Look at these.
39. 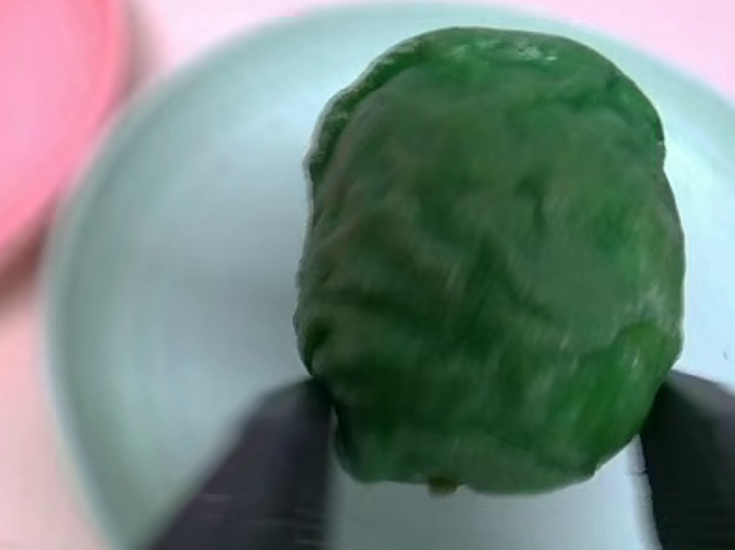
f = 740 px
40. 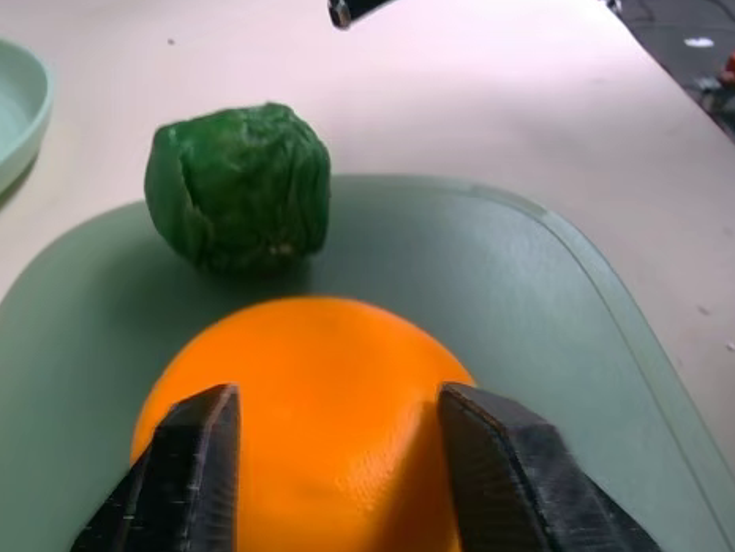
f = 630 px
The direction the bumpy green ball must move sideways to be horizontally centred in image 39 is left.
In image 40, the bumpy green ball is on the left.
